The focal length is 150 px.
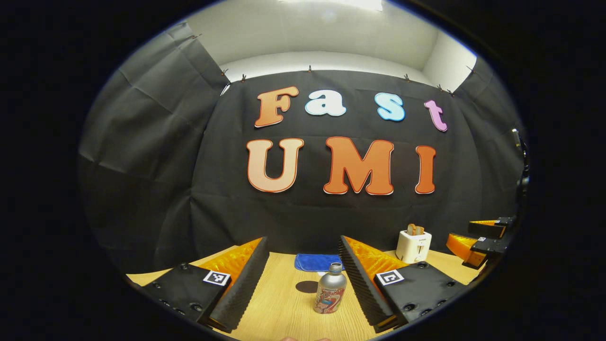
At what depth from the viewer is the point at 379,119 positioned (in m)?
0.76

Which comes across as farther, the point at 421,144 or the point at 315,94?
the point at 315,94

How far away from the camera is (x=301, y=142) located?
0.78 m

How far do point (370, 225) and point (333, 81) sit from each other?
3.467 ft

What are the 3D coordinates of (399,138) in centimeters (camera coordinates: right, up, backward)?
(55.5, 22.5, -71.0)

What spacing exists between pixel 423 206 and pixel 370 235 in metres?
0.34

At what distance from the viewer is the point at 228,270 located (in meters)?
0.07

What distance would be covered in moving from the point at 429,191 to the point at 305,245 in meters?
0.74

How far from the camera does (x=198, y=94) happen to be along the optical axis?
27.99 inches

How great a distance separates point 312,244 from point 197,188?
28.47 inches

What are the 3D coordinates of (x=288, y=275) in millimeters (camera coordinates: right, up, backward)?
(-55, -460, -470)

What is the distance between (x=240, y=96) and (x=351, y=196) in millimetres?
1061

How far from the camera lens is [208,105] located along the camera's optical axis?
826 mm

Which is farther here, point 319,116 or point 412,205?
point 319,116

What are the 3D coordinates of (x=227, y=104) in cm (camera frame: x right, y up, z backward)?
(-53.1, 55.9, -89.0)

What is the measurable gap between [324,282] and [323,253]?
1.591 ft

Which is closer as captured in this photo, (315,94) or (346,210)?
(346,210)

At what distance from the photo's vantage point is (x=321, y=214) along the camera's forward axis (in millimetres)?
704

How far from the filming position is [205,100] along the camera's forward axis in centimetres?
79.0

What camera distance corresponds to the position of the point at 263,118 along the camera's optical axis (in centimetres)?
86.2

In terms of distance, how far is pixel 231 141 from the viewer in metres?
0.83
